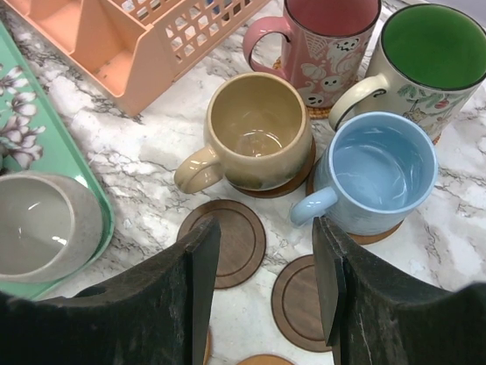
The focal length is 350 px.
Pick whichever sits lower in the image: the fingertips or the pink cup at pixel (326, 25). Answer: The fingertips are lower in the image.
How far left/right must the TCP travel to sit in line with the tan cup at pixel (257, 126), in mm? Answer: 16 mm left or so.
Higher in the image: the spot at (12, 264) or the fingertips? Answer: The fingertips are higher in the image.
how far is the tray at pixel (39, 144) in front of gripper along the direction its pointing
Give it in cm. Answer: Roughly 19.3 cm ahead of the tips.
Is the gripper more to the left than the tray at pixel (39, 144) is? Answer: no
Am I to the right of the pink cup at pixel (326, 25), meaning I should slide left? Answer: no
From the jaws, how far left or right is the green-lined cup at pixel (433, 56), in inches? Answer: I'd say 6.6 in right.
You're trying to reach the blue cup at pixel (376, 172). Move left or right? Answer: That's right.
